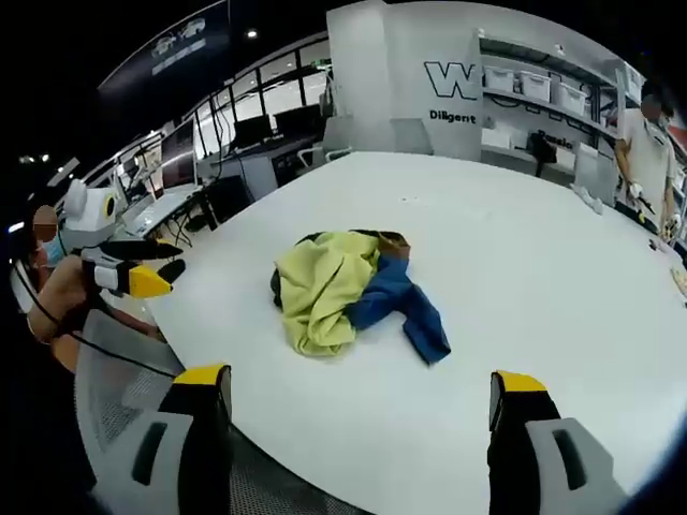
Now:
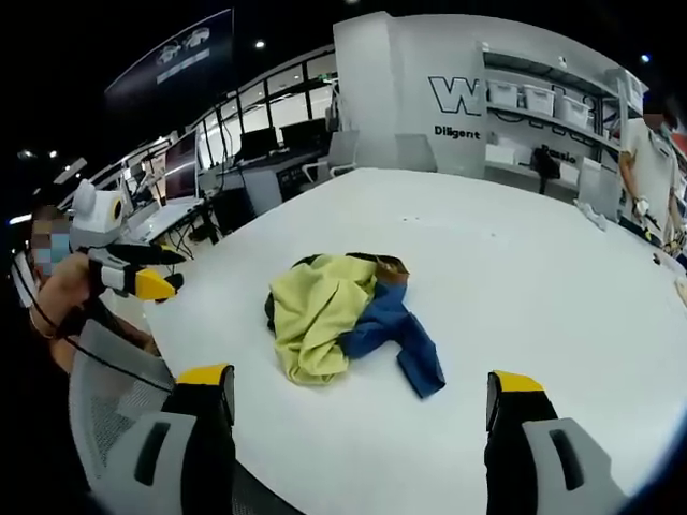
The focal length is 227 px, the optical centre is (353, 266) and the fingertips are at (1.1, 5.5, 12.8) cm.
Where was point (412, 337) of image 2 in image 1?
[417, 307]
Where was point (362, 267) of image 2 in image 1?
[365, 242]
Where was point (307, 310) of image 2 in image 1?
[313, 284]
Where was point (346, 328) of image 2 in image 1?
[352, 299]
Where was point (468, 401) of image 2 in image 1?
[472, 373]
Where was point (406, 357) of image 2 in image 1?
[411, 326]
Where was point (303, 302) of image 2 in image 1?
[309, 276]
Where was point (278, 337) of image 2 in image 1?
[285, 311]
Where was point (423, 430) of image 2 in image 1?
[431, 397]
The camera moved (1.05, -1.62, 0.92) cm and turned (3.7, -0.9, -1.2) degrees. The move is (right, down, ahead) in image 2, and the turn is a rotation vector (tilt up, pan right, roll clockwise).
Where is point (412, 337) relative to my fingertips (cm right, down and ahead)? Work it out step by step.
Match in image 1: (417, 307)
Lens distortion: too large to triangulate
Estimated depth ≈ 25.7 cm
Right of the camera ≈ 7.1 cm
Down from the camera ≈ 8.5 cm
From the fingertips = (right, down, depth) − fingertips = (7.1, 8.5, 25.7) − (1.1, 5.5, 12.8) = (6.0, 3.0, 12.9) cm
Between the fingers? no
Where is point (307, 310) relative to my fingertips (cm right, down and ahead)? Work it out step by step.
Match in image 1: (313, 284)
Lens distortion: too large to triangulate
Estimated depth ≈ 26.9 cm
Right of the camera ≈ -5.6 cm
Down from the camera ≈ 5.3 cm
From the fingertips = (right, down, depth) − fingertips = (-5.6, 5.3, 26.9) − (1.1, 5.5, 12.8) = (-6.7, -0.2, 14.1) cm
Between the fingers? no
